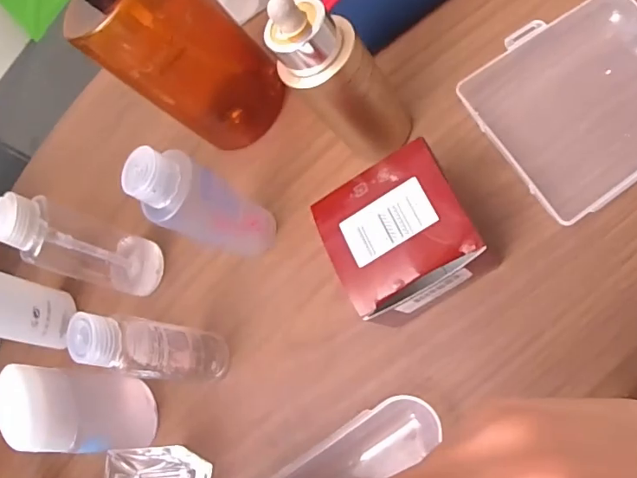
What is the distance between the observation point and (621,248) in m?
0.218

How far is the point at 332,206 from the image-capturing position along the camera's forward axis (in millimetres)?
241

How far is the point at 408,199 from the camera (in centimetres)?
22.3

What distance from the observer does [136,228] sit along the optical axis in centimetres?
37.2

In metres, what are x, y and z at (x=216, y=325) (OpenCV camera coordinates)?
(-0.064, 0.051, 0.318)

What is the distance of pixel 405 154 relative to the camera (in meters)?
0.233

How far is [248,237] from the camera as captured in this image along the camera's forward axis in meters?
0.320

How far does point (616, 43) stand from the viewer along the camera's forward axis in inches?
9.32

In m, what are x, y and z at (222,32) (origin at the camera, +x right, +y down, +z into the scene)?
(-0.059, -0.108, 0.276)

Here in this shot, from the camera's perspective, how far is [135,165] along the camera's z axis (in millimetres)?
233

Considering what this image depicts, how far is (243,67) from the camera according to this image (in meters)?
0.309
